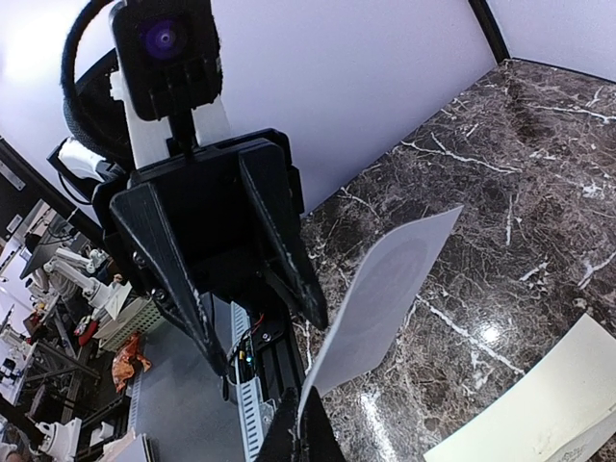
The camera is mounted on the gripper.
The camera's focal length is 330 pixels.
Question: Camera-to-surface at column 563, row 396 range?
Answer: 8.2 inches, roughly.

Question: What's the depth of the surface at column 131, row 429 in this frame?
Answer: Looks like 21.5 inches.

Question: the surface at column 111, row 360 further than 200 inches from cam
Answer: No

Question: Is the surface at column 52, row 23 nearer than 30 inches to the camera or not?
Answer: Yes

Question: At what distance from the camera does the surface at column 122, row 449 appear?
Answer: About 20.3 inches.

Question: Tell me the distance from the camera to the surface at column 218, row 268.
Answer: Estimated at 6.4 inches.

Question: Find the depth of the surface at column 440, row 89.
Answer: Looks like 26.1 inches.

